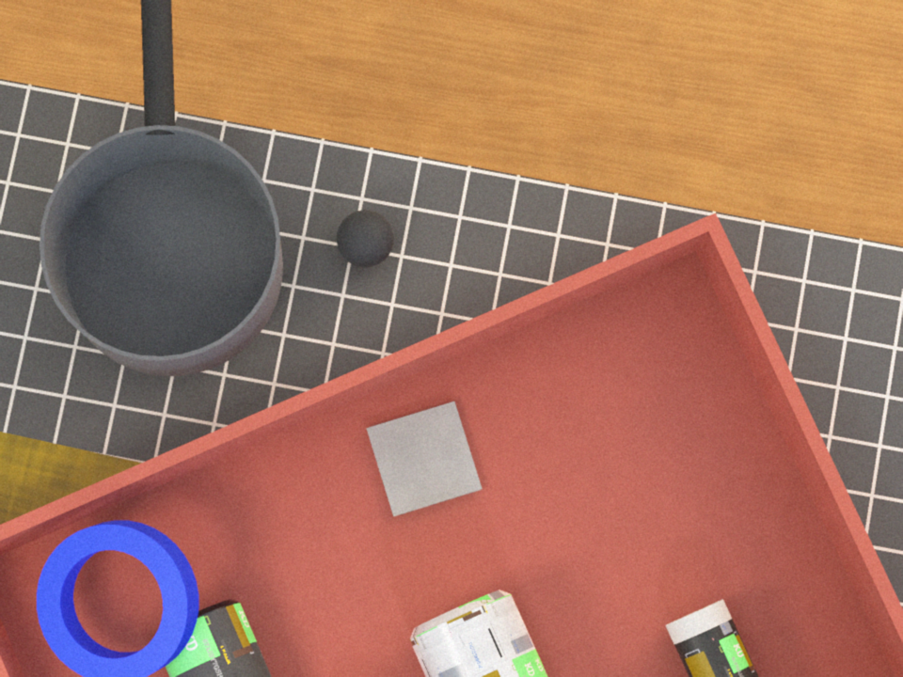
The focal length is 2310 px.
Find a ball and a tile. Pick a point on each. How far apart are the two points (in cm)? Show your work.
Ball: pixel (365, 238), depth: about 169.0 cm
Tile: pixel (423, 459), depth: about 169.8 cm
Gap across the image: about 16.8 cm
Depth gap = 169.8 - 169.0 = 0.8 cm
Distance = sqrt(gap across the image^2 + depth gap^2) = sqrt(16.8^2 + 0.8^2) = 16.8 cm
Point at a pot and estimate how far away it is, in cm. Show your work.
Pixel: (163, 236)
Opposite edges: (41, 253), (238, 153)
Apparent span = sqrt((238 - 41)^2 + (253 - 153)^2) = 221 px
Actual span: about 15.7 cm
Distance from the camera = focal length * actual span / apparent span = 2310 * 15.7 / 221 = 164.1 cm
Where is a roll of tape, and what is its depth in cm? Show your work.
Pixel: (65, 617)
Opposite edges: (37, 598), (198, 598)
Apparent span = 198 - 37 = 161 px
Actual span: about 11.5 cm
Distance from the camera = focal length * actual span / apparent span = 2310 * 11.5 / 161 = 165.0 cm
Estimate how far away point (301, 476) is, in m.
1.700
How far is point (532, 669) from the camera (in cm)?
161.7
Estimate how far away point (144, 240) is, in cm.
172.5
